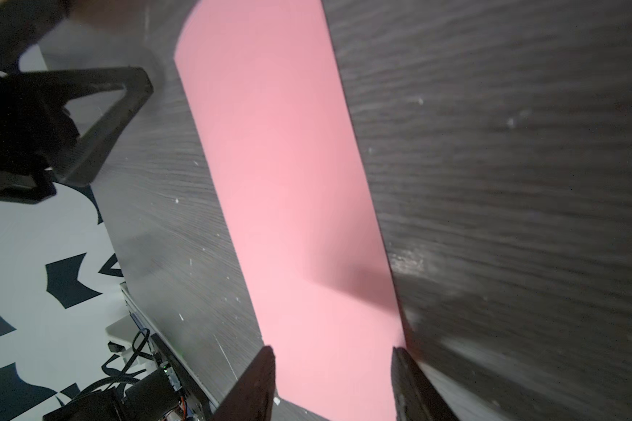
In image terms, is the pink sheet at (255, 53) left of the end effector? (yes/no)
Yes.
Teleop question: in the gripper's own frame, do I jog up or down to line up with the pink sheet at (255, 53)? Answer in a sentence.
In the gripper's frame, the vertical direction toward the pink sheet at (255, 53) is up.
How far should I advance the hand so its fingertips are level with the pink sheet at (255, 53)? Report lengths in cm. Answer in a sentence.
The forward offset of the pink sheet at (255, 53) from the gripper's fingertips along the tool axis is 6.1cm.
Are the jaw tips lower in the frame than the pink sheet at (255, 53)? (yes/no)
Yes.
